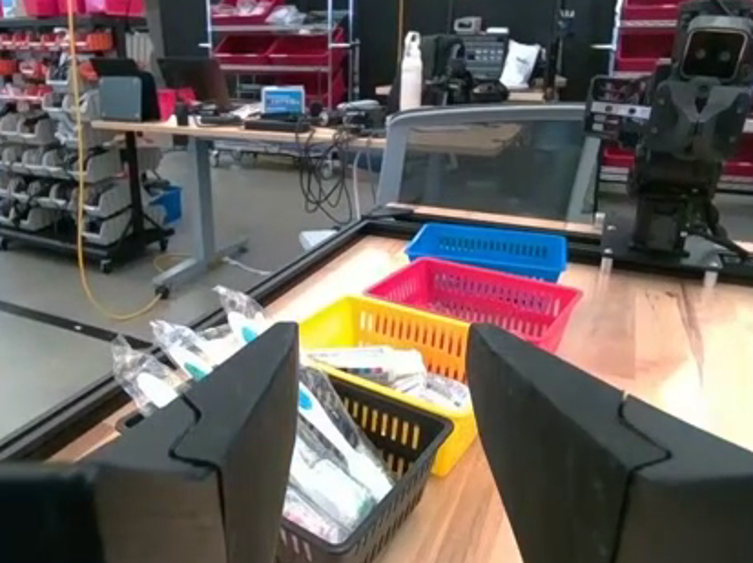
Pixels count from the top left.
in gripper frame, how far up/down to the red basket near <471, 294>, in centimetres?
Move 16.7 centimetres down.

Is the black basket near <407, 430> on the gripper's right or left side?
Going by the photo, right.

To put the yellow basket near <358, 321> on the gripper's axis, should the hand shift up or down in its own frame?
It's down in the gripper's frame.

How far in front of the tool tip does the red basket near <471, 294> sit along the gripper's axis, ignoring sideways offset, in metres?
0.401 metres in the pointing direction.

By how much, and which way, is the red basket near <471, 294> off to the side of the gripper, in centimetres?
It comes to 11.5 centimetres right.

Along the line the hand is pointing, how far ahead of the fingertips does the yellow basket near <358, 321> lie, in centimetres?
Around 33.8 centimetres forward.

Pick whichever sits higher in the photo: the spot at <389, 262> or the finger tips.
In the photo, the spot at <389, 262> appears higher than the finger tips.

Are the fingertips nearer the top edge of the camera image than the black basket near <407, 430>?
Yes.

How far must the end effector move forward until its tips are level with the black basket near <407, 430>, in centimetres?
18.5 centimetres forward.

